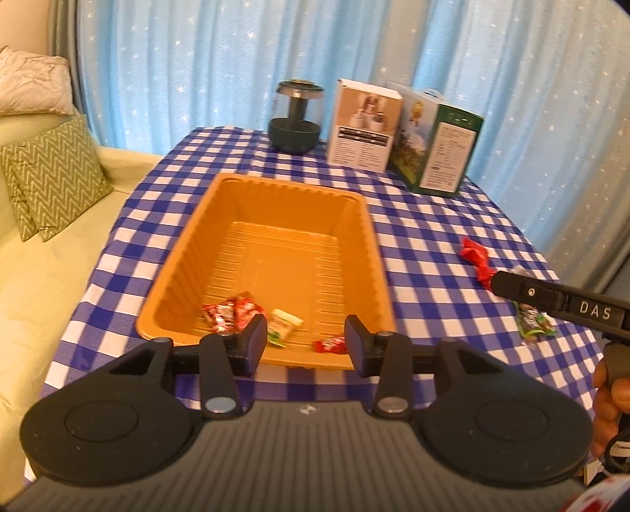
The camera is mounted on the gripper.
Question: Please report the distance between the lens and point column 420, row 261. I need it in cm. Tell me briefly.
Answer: 42.1cm or so.

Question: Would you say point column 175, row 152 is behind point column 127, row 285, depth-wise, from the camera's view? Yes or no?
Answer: Yes.

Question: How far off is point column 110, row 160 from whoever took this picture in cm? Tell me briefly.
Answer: Point column 110, row 160 sits about 94.9cm away.

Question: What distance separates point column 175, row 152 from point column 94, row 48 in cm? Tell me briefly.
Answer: It comes to 88.6cm.

